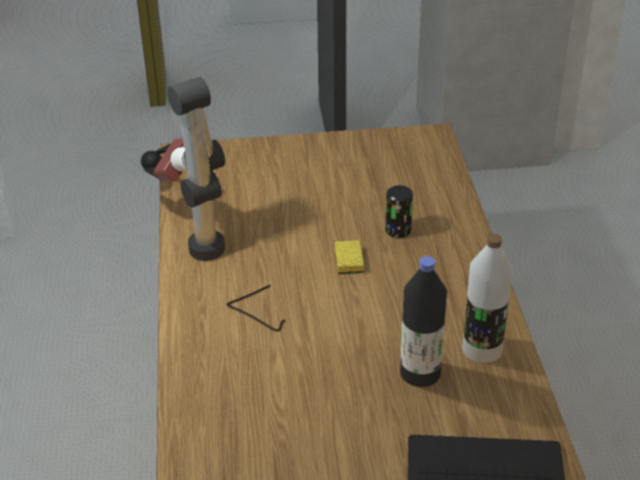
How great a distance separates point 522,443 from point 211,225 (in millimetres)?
915

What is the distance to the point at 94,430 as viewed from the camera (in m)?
3.113

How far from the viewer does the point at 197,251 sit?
2644 millimetres

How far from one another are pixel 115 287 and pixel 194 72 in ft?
4.689

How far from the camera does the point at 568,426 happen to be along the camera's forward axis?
3101 millimetres

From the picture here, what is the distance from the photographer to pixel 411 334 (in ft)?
7.340

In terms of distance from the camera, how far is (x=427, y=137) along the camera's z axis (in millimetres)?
3083

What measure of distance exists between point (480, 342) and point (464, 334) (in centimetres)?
4.8

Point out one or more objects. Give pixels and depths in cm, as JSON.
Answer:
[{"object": "ball", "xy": [150, 159], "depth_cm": 278.9}, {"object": "sponge", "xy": [349, 257], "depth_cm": 262.3}]

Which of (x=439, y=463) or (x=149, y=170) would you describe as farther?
(x=149, y=170)

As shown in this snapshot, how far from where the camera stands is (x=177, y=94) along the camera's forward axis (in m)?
2.391

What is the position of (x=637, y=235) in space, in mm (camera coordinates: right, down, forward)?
(1102, -16, 3785)

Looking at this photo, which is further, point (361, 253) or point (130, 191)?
point (130, 191)

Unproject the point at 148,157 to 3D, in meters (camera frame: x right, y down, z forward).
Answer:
(-0.439, -0.211, 2.790)

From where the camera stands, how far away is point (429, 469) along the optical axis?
6.981 ft

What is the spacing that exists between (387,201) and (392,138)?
0.454 meters

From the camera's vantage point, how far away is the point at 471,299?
229.1 centimetres
